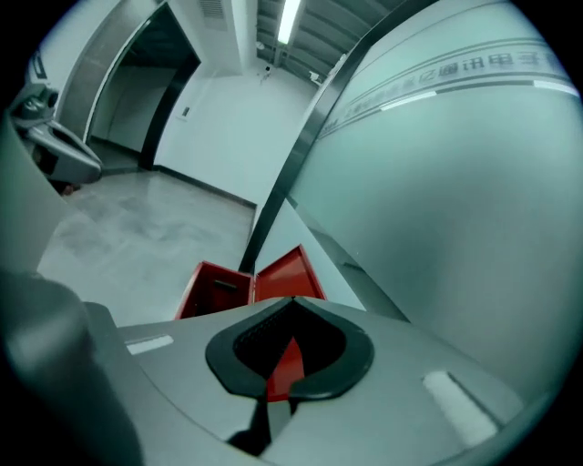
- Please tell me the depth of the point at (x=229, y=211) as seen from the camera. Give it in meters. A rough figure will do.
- 2.51 meters
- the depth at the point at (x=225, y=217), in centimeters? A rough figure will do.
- 222 centimeters
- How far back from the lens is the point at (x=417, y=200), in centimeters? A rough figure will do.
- 18 centimeters
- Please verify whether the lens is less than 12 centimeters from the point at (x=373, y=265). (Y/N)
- N
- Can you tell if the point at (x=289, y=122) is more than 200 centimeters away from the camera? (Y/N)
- Y
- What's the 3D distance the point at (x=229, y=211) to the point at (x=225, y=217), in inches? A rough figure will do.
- 13 inches
